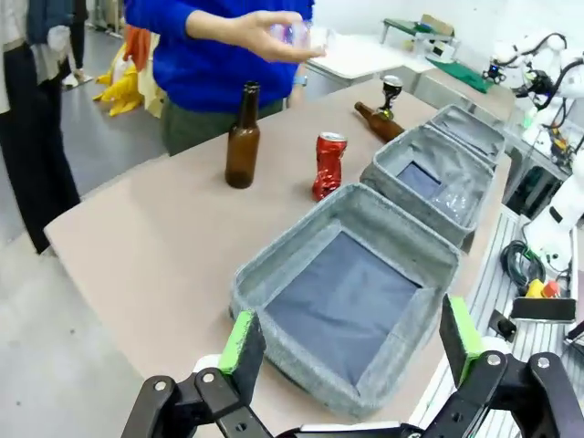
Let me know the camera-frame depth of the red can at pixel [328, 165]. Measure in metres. 0.564m.
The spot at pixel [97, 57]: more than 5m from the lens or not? No.
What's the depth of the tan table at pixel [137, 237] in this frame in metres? 0.476m.
